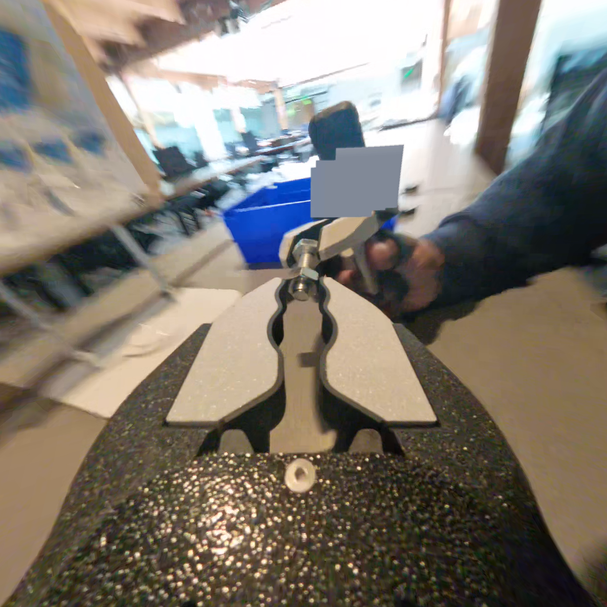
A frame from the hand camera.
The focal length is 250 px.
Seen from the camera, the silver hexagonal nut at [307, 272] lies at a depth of 133 mm.
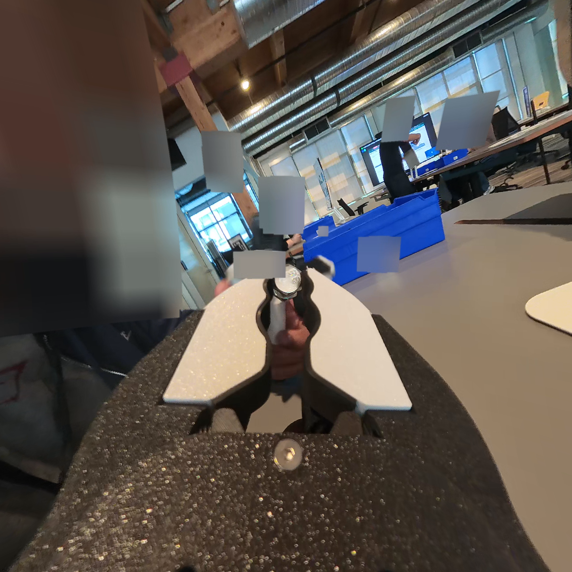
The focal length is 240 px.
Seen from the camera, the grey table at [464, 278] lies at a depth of 314 mm.
